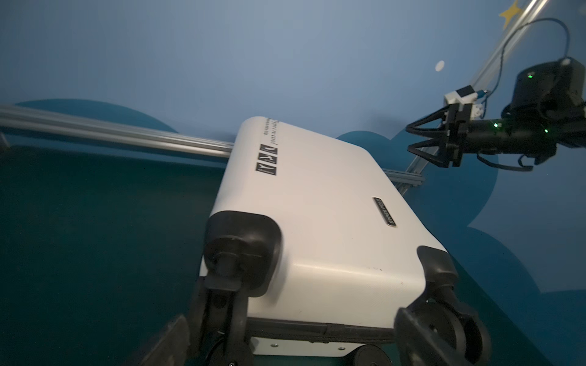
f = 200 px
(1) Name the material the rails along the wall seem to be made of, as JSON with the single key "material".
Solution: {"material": "metal"}
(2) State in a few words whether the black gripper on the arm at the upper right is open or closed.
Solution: It looks open.
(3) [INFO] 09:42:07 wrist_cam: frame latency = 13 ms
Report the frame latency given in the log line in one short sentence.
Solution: The frame latency is 13 ms.
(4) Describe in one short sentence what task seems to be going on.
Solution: A robot seems to be handling a white suitcase, though the exact task isn't clear.
(5) How far are you from the luggage at (316, 206)? Measure from the fingertips. I need it in millimeters. No need to be exact.
Solution: Around 152 millimeters to the luggage at (316, 206).
